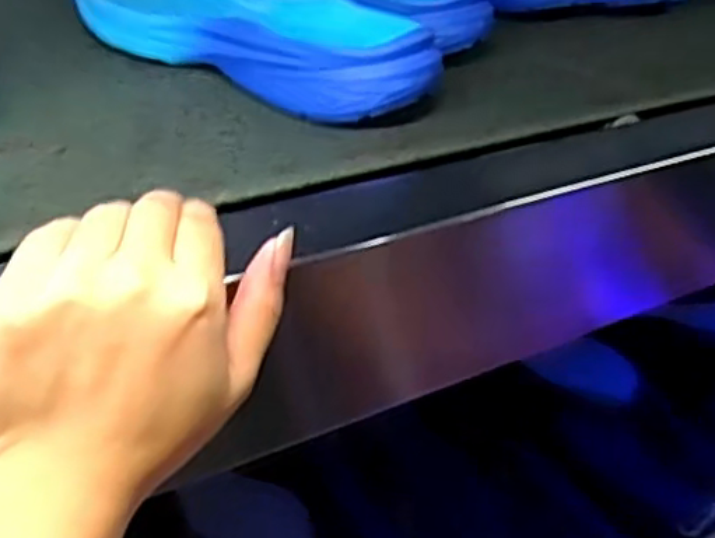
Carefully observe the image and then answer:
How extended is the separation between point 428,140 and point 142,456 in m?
0.225

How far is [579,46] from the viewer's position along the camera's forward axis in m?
0.572

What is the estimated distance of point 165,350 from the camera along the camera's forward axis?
0.261m

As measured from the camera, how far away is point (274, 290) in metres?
0.295

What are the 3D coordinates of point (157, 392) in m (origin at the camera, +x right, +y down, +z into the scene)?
(-0.062, 0.038, 0.263)

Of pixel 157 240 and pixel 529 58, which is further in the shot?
pixel 529 58

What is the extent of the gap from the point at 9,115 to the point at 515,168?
24.5cm

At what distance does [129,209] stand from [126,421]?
7.3 centimetres

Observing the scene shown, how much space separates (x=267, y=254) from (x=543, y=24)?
392 mm

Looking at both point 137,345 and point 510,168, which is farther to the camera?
point 510,168

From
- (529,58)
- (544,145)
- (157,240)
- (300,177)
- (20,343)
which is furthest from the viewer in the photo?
(529,58)

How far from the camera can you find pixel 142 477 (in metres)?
0.262

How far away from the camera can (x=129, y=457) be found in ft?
0.852

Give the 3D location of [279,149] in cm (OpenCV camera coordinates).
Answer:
(-3.7, -5.7, 40.0)

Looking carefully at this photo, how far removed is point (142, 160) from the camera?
1.236 feet

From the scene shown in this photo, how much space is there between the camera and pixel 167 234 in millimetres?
284

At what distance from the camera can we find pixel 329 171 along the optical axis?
0.384 m

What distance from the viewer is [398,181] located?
38.6cm

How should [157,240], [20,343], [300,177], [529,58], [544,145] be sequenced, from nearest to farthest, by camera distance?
[20,343] → [157,240] → [300,177] → [544,145] → [529,58]

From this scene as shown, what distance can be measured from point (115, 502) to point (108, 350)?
44 millimetres

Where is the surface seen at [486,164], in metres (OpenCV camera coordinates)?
(0.061, -0.050, 0.409)

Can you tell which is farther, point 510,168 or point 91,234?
point 510,168

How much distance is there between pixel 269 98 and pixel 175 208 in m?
0.154
